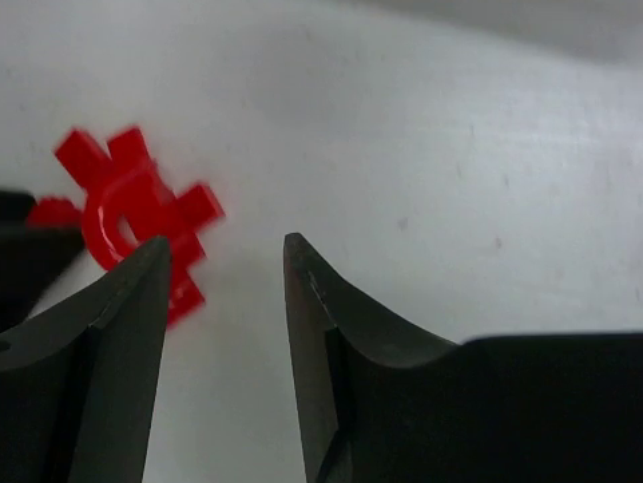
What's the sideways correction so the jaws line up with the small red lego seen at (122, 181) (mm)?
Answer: Left 45 millimetres
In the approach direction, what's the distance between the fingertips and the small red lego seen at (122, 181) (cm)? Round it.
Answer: Approximately 6 centimetres
